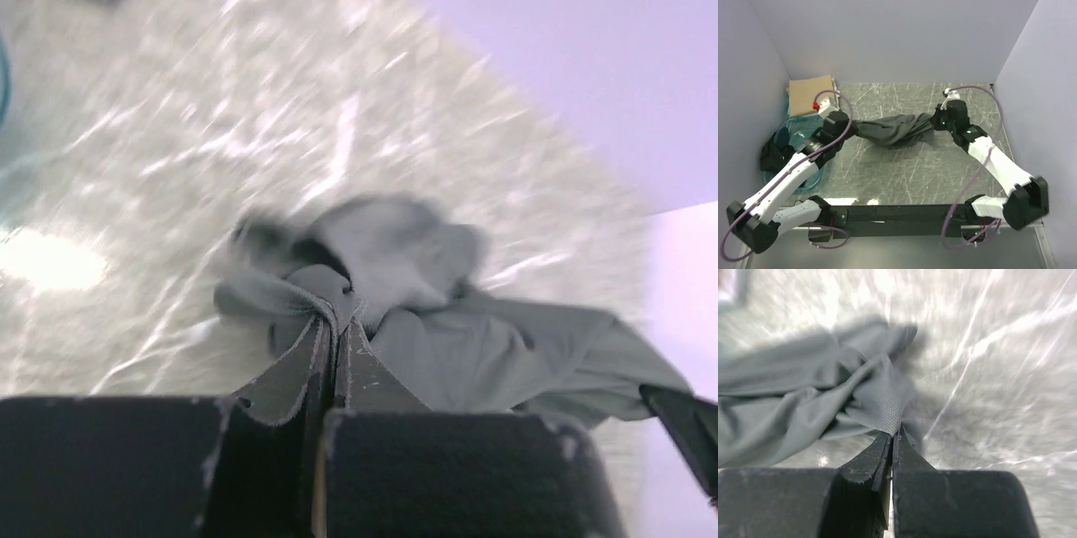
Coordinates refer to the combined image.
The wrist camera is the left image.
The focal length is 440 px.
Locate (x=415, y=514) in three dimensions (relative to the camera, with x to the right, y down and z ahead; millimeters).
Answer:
(4, 16, 29)

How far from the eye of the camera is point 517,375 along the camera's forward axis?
0.314 meters

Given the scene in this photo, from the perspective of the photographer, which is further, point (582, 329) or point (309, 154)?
point (309, 154)

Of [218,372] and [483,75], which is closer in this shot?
[218,372]

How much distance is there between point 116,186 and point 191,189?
5.5 centimetres

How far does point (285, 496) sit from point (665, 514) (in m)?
0.836

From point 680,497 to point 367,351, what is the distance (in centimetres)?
79.1

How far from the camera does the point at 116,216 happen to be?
32.4cm

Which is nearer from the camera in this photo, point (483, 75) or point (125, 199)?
point (125, 199)

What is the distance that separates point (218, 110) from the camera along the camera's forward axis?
37.7 cm

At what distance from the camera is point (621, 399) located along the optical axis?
0.343 metres

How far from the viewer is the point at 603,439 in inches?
25.17

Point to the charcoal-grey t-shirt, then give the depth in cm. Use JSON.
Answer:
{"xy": [494, 347], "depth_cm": 32.4}

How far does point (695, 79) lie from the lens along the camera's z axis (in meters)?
0.539

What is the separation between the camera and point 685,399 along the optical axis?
31.9cm

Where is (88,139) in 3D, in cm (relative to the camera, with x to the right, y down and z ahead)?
(-19.7, -9.8, 32.0)

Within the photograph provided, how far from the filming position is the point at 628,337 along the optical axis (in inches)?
13.73

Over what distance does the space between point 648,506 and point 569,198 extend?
497mm
